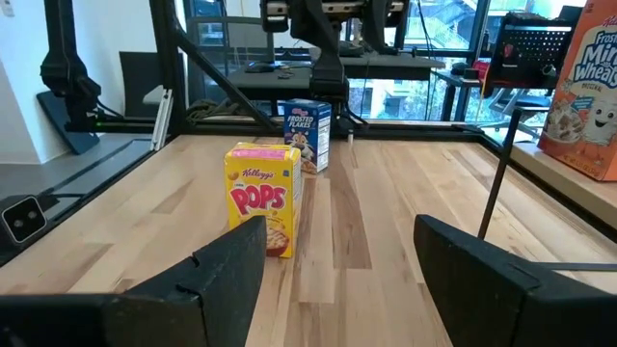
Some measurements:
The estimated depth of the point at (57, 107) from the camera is 2761 mm.
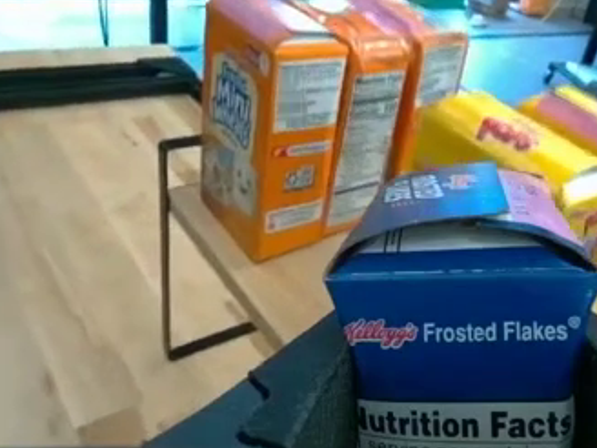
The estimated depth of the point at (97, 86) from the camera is 816 mm.
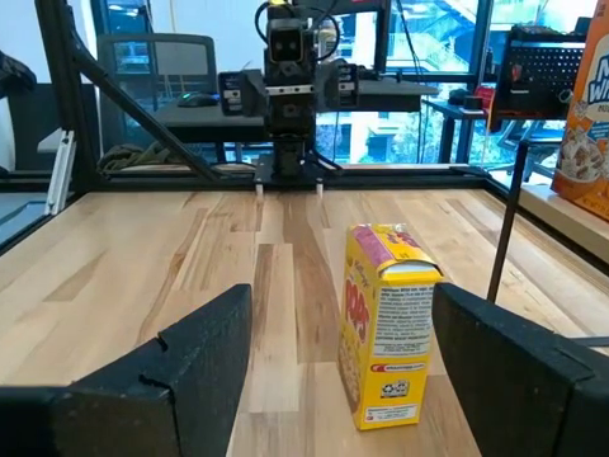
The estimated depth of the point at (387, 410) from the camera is 273 mm.
